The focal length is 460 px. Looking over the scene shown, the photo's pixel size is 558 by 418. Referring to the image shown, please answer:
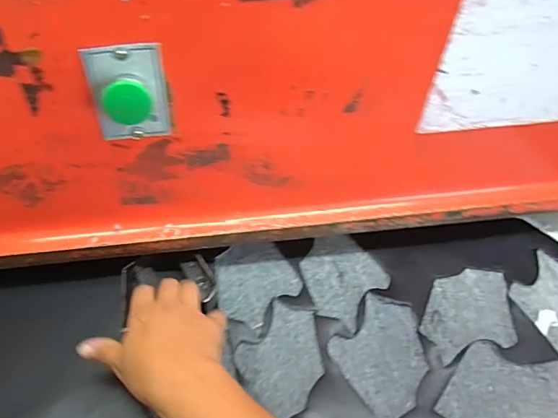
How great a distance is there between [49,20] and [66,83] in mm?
54

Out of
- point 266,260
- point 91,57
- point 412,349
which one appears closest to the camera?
point 91,57

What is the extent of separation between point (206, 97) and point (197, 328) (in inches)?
7.96

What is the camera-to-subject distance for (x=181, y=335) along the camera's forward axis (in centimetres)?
37.4

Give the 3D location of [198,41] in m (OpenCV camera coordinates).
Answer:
(-0.065, -0.132, 0.359)

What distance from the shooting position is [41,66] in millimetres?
348

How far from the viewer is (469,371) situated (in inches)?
19.55

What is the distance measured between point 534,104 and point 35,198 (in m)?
0.512

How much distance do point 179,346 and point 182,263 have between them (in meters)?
0.179

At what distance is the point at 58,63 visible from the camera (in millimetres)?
351

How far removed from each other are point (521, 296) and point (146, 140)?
18.40 inches

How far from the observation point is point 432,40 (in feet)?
1.333

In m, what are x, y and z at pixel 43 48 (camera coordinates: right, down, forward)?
(-0.182, -0.124, 0.339)

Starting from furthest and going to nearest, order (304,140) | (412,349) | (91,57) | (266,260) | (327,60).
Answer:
(266,260) > (412,349) > (304,140) > (327,60) > (91,57)

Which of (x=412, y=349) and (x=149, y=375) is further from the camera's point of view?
(x=412, y=349)

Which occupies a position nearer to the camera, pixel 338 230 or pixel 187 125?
pixel 187 125

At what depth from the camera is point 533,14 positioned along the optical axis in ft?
1.337

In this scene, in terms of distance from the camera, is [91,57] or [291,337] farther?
[291,337]

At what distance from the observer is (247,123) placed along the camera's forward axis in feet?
1.417

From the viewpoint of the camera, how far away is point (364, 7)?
14.67 inches

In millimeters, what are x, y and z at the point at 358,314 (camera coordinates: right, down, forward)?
(89, 121, 529)

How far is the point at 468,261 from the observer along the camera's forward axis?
591mm

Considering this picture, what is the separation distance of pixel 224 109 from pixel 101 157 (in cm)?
12.9
